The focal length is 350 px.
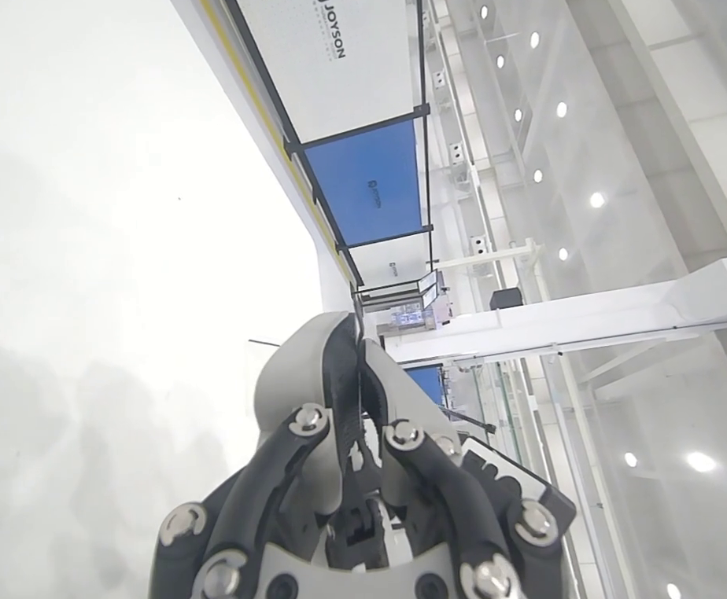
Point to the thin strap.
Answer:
(359, 323)

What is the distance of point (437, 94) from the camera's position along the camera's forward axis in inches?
189.19

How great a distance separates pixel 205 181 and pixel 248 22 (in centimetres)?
174.0

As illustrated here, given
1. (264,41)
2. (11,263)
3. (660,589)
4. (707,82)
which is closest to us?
(11,263)

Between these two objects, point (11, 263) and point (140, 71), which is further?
point (140, 71)

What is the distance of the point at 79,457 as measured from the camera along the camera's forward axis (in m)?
0.189

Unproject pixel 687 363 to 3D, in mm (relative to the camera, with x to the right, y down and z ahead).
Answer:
(2569, 526, 2871)

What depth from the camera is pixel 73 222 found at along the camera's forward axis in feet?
0.689

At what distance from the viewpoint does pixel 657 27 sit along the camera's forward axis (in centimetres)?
292.4

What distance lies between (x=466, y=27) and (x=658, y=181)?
3.568 metres

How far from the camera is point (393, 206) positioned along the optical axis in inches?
103.06

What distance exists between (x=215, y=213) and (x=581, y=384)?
462.0cm

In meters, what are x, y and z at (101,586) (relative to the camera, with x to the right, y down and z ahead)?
(-0.154, 0.169, 0.188)

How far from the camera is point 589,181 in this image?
11.655 feet

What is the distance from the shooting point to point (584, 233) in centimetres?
367.1

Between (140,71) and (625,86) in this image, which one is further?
(625,86)

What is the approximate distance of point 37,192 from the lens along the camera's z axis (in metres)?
0.191

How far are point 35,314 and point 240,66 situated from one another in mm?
2034
